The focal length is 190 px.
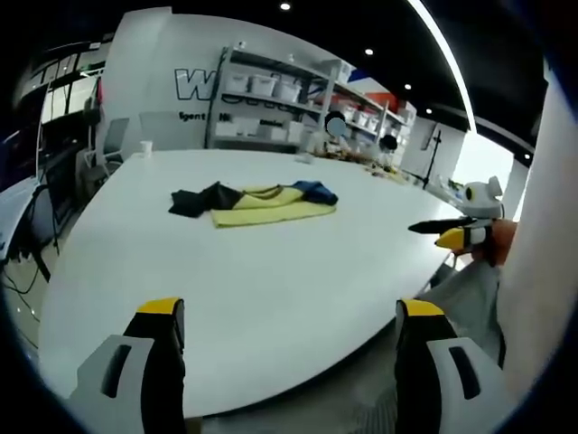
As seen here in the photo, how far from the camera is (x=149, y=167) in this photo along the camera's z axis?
61.4 cm

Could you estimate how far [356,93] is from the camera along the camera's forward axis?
2.533 metres

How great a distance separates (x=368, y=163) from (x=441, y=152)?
4.194m

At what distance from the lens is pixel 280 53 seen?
85.47 inches

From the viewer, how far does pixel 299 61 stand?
2399 millimetres

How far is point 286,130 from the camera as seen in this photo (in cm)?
248.6

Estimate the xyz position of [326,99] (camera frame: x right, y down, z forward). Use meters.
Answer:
(0.474, -1.664, 2.321)

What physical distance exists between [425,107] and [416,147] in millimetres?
1280

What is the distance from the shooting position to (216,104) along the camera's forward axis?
1731 millimetres

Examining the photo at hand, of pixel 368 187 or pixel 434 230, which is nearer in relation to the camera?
pixel 434 230

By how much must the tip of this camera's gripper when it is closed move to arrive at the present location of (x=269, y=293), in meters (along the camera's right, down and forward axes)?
(-0.033, 0.065, 0.149)

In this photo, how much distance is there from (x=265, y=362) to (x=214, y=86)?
289.6cm

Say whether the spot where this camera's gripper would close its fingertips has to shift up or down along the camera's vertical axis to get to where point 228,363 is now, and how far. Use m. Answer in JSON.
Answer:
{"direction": "down", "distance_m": 0.116}

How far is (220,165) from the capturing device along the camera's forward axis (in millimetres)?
783

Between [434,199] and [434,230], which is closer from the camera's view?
[434,230]

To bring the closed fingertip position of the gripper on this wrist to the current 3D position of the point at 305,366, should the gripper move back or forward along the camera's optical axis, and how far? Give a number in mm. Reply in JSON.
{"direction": "forward", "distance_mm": 56}

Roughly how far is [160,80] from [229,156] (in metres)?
2.070

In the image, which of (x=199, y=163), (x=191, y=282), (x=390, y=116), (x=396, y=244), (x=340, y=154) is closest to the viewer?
(x=191, y=282)

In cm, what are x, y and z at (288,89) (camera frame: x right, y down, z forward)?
(-5.5, -160.8, 203.6)

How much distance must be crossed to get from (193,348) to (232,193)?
378 millimetres

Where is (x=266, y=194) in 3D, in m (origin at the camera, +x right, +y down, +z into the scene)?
(-0.078, -0.066, 0.568)

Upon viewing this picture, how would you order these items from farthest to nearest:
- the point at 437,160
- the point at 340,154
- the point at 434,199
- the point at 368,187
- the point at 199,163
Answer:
the point at 437,160, the point at 340,154, the point at 434,199, the point at 368,187, the point at 199,163

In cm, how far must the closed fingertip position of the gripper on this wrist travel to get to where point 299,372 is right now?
14.1

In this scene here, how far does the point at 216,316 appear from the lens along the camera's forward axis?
0.216 meters

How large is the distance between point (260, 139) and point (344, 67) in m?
1.865

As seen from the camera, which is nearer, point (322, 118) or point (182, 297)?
point (182, 297)

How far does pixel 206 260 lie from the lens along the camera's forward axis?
0.299m
